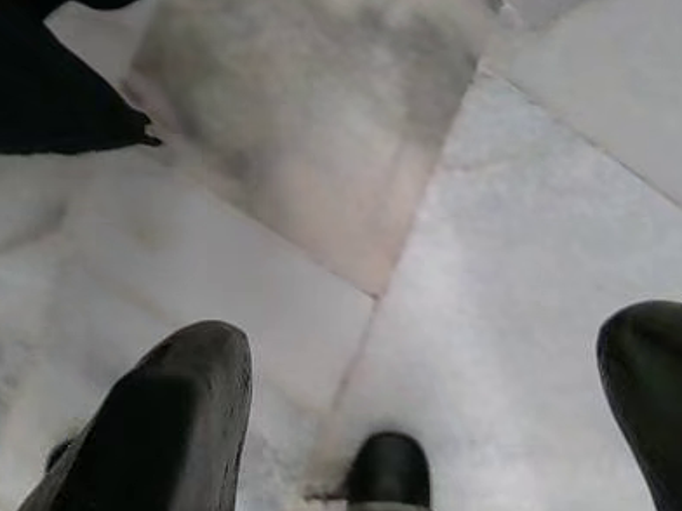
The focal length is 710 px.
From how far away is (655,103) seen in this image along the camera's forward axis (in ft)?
2.04

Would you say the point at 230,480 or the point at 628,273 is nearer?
the point at 230,480

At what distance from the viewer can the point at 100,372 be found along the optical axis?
0.63 m

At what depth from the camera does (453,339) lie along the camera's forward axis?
1.990ft

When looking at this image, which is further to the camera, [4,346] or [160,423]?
[4,346]

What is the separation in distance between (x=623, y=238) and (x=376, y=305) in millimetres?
217

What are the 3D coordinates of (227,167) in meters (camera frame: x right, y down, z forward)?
(-0.104, -0.079, 0.647)

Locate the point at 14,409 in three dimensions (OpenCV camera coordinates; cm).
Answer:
(-30.2, 14.3, 63.5)

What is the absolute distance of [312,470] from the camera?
60.1 centimetres

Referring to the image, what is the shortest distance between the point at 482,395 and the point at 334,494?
0.15 meters

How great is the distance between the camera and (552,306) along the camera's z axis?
1.981ft

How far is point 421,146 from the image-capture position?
63.2cm

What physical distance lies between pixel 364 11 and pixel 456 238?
0.23 meters

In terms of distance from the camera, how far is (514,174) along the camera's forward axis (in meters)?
0.62

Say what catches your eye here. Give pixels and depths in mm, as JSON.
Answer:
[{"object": "marble floor", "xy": [595, 150], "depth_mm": 620}]

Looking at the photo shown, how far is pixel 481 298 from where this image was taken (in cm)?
61.0

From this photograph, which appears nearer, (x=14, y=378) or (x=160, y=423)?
(x=160, y=423)

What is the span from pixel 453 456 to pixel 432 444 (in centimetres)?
2.0
